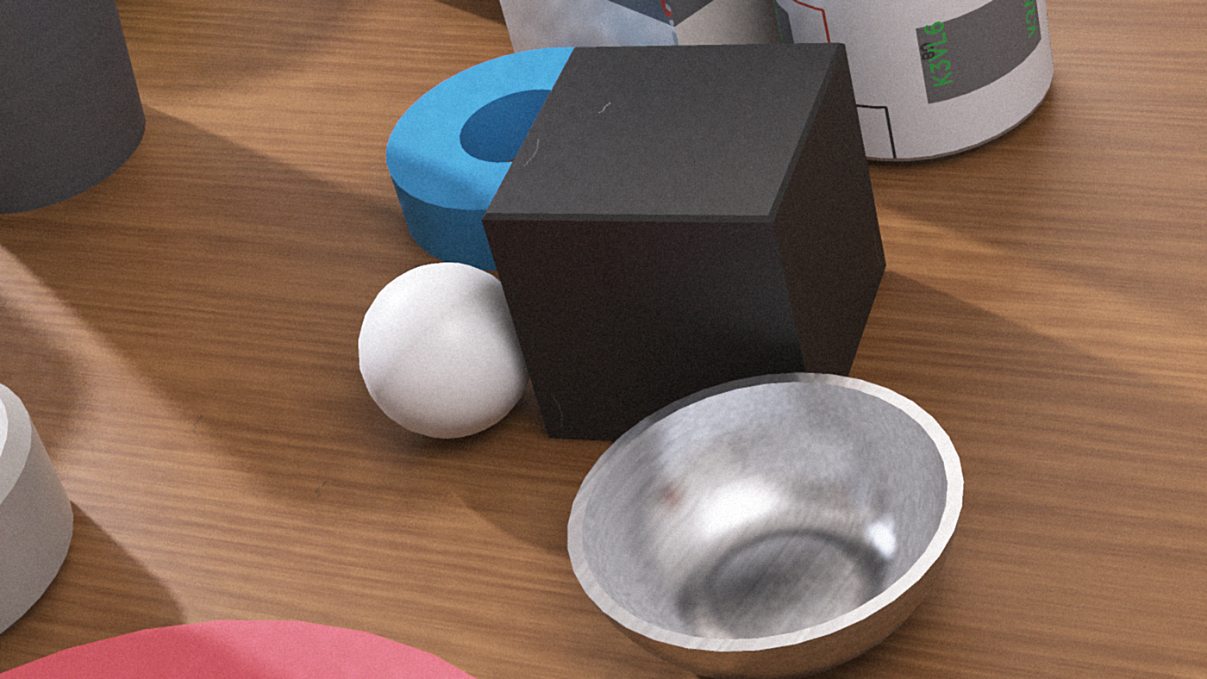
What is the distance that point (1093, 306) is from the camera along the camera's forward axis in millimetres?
558

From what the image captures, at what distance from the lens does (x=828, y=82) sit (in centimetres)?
53.5

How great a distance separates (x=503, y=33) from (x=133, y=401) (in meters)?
0.166

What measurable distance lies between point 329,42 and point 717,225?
0.250 meters

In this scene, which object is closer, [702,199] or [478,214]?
[702,199]

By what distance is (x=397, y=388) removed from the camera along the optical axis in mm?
549

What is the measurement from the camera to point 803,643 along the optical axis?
1.504ft

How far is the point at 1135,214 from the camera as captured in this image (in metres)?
0.580

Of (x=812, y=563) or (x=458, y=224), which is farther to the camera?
(x=458, y=224)

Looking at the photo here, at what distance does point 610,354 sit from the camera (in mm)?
539

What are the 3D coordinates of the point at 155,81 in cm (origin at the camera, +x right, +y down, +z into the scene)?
(-13.1, -7.6, 72.9)

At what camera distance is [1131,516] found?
504 mm

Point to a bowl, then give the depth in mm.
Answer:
(768, 524), 520 mm

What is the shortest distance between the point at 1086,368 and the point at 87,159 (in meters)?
0.292

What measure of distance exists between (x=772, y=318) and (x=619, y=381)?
0.141 feet

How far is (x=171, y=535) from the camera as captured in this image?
566mm

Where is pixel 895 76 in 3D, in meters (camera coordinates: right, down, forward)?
(0.070, -0.063, 0.594)
